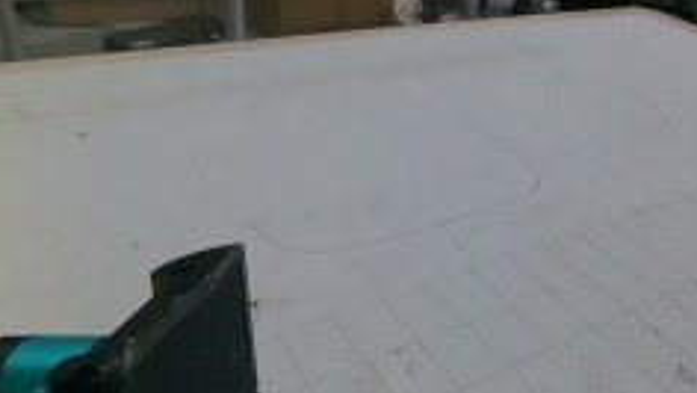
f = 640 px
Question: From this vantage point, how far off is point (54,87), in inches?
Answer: 14.7 in.

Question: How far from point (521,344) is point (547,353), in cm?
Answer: 0.9 cm.

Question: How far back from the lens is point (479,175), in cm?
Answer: 31.0 cm.

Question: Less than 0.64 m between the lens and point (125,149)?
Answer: Yes.

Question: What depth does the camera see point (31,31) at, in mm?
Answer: 2309 mm.

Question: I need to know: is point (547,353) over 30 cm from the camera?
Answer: No.

